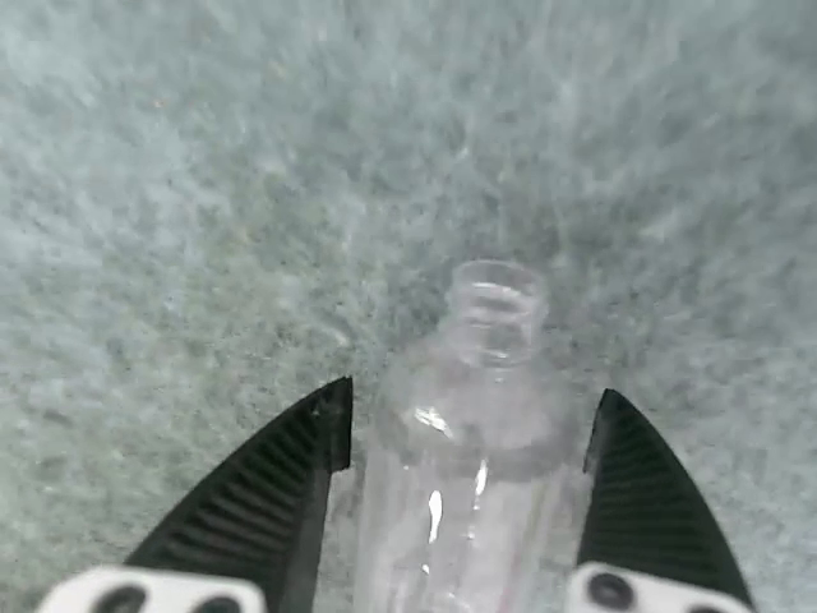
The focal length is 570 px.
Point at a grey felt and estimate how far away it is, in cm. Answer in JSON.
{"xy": [248, 185], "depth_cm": 12.2}
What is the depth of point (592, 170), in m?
0.121
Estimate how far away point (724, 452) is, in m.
0.151
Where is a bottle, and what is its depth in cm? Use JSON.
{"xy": [472, 459], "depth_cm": 13.9}
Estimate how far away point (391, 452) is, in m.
0.139
